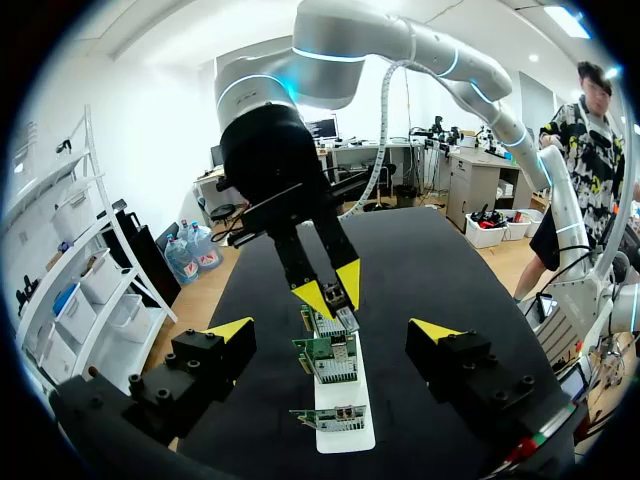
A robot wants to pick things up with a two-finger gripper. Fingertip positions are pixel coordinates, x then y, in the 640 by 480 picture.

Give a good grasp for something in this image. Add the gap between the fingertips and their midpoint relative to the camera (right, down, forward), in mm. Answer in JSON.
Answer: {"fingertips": [[290, 355], [365, 347]], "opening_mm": 85, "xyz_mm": [-3, 120, 213]}

